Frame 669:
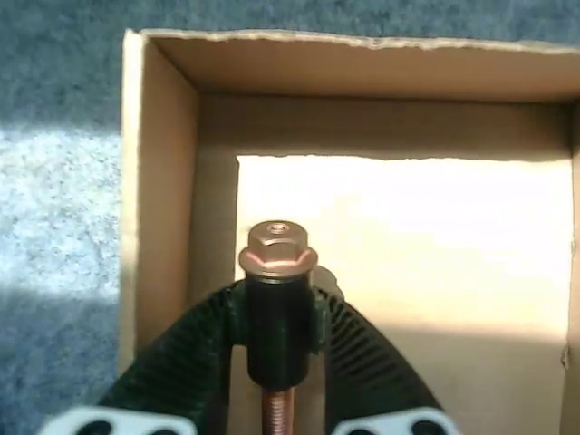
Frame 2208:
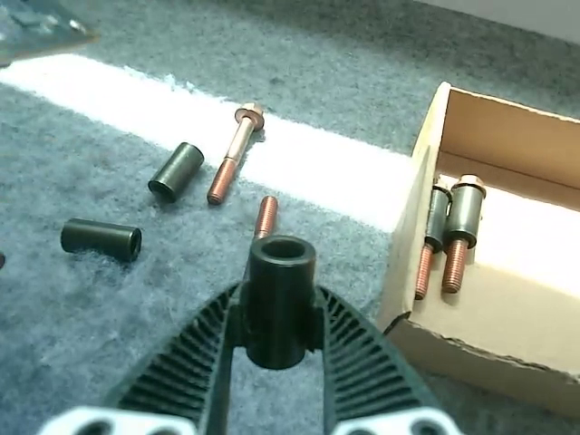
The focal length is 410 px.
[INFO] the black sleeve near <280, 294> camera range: 11 centimeters
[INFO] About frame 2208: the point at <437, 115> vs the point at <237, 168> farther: the point at <237, 168>
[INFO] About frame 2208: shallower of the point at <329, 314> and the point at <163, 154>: the point at <329, 314>
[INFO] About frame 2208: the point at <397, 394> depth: 8 centimeters
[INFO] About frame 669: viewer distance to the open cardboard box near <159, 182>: 11 centimeters
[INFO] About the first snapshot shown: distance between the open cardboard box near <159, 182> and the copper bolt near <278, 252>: 4 centimeters
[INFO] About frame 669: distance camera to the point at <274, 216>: 15 centimeters
